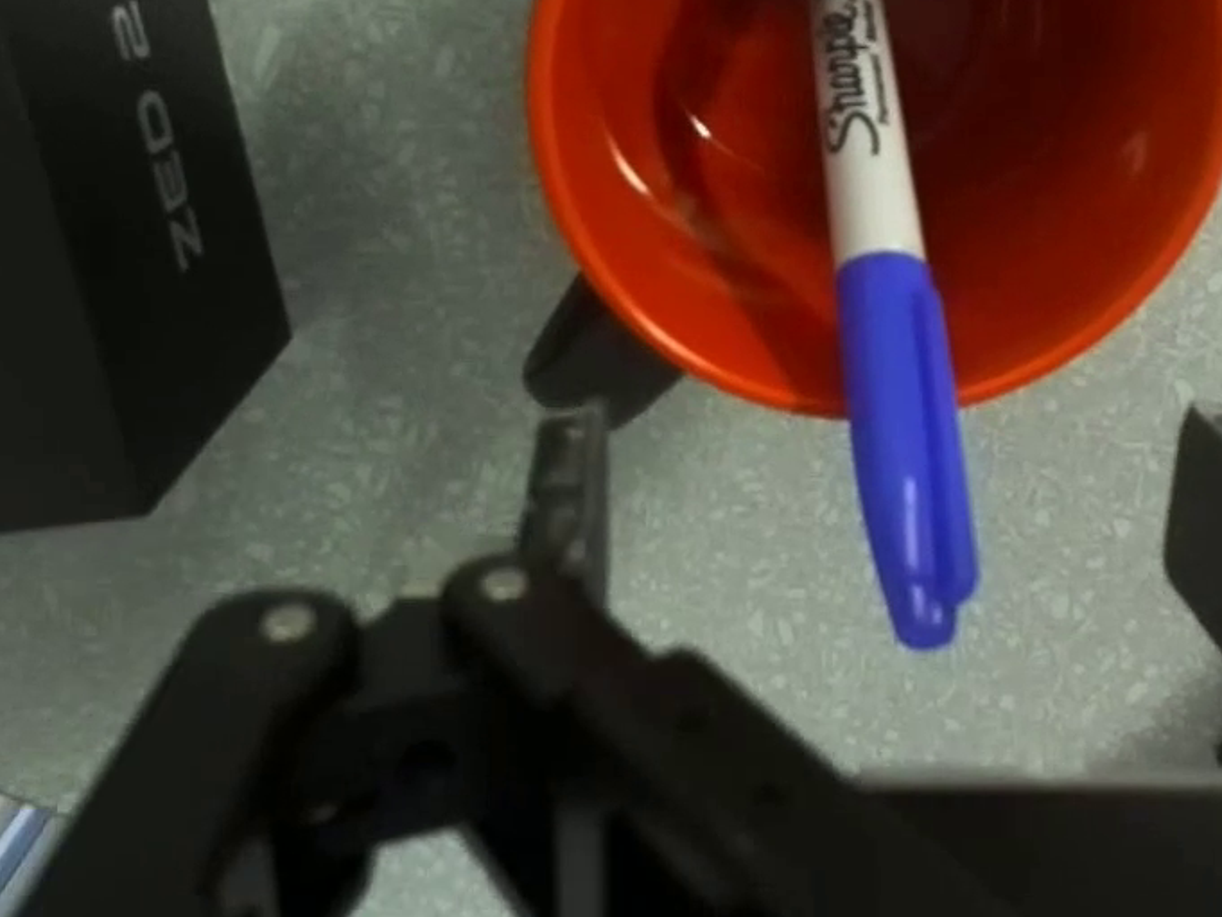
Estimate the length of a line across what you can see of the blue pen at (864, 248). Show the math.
Real span ≈ 1.2 cm
Opposite edges: (833, 252), (920, 241)
Span in the image = √((920 - 833)² + (252 - 241)²) = 88 px
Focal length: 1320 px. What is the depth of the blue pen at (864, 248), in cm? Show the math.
Distance = focal length · real span / span in the image = 1320 · 1.2 / 88 = 18.0 cm
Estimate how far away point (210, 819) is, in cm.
9.0
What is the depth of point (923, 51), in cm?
23.7
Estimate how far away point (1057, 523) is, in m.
0.28
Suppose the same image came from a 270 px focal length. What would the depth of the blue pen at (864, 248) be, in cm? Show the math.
Distance = focal length · real span / span in the image = 270 · 1.2 / 88 = 3.7 cm
